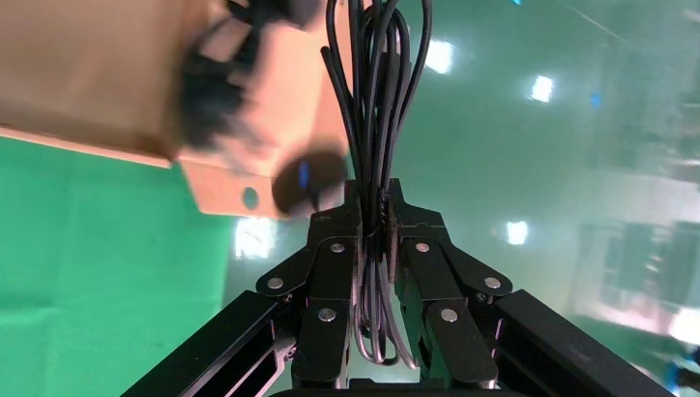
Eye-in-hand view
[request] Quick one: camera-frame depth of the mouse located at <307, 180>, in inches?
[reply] 19.8 inches
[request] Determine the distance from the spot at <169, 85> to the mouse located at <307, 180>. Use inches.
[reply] 7.1 inches
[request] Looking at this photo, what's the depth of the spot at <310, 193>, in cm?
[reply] 50.7 centimetres
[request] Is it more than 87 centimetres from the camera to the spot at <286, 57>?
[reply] no
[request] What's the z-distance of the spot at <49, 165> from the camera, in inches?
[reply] 14.3 inches
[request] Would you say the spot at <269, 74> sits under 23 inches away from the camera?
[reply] yes
